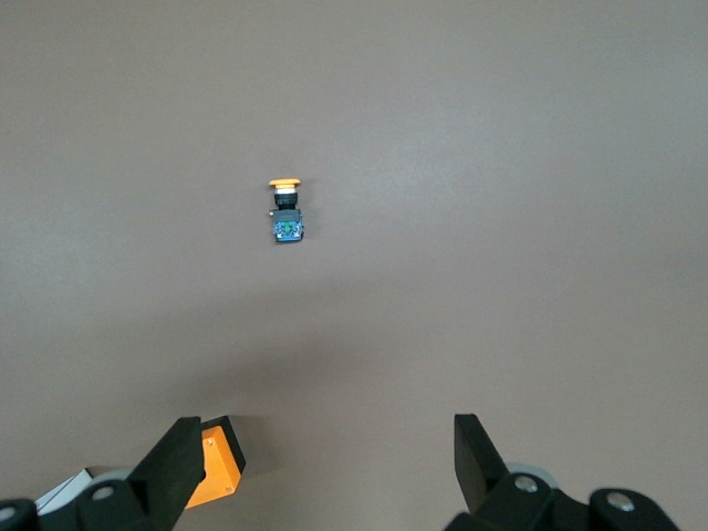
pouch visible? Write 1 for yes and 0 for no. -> 0
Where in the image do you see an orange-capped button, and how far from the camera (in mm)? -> <285, 211>, 527 mm
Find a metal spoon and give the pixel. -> Not in the image.
